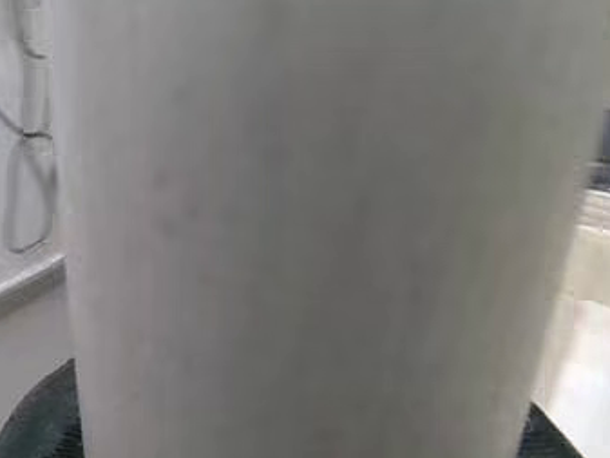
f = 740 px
1. camera to the surface at (x=493, y=58) distance pls
Round it. Write numbers in words.
five centimetres
2. camera to the surface at (x=259, y=60) distance pls
Round it. Write numbers in words.
five centimetres
3. camera to the surface at (x=435, y=411) distance pls
Round it. Write numbers in words.
five centimetres
4. camera to the surface at (x=326, y=361) distance pls
Round it. Write numbers in words.
five centimetres
5. camera to the surface at (x=151, y=261) distance pls
Round it. Write numbers in words.
five centimetres
6. camera to the surface at (x=274, y=420) distance pls
Round it. Write numbers in words.
five centimetres
7. Camera distance of the surface at (x=457, y=227)? Round it. Write numbers in words.
five centimetres
